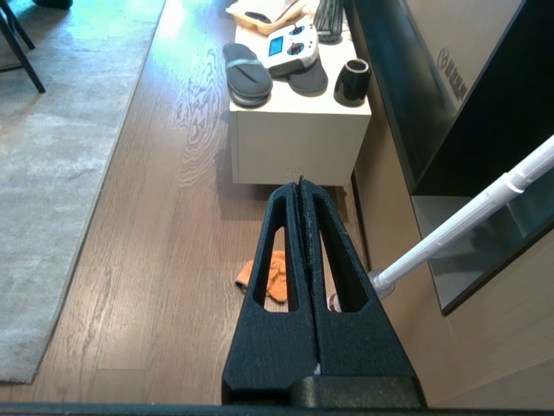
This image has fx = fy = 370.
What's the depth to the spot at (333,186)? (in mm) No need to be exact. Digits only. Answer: 1382
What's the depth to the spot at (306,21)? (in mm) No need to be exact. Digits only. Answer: 1265
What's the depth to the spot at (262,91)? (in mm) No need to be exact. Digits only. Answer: 979
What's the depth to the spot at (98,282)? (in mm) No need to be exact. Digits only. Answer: 1088
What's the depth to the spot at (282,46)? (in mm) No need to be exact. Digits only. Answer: 1068
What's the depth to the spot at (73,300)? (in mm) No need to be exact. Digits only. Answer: 1051
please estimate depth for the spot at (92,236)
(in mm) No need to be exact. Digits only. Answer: 1177
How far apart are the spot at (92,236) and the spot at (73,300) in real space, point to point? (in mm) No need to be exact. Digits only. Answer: 216
